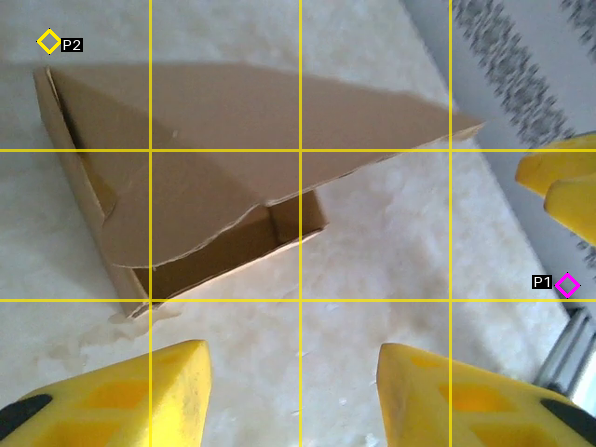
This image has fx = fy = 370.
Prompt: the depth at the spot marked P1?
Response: 63.6 cm

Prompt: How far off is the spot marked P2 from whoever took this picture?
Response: 27.1 cm

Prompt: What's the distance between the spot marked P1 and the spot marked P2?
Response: 79.6 cm

